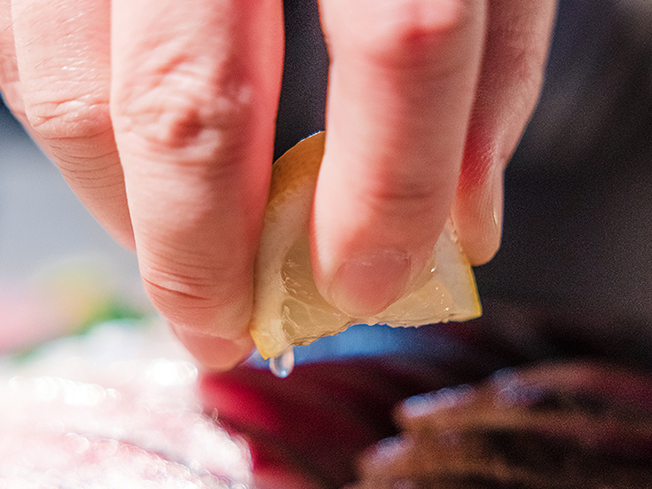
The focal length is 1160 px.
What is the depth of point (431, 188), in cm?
12.6
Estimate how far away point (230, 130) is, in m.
0.120
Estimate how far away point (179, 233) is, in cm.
12.7
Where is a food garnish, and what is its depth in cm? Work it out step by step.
Location: (298, 286)
Edges: (260, 245), (479, 313)
Span in the image = √((479 − 260)² + (313 − 245)²) = 229 px
Real span ≈ 2.8 cm
Distance = focal length × real span ÷ span in the image = 1160 × 2.8 ÷ 229 = 14.2 cm
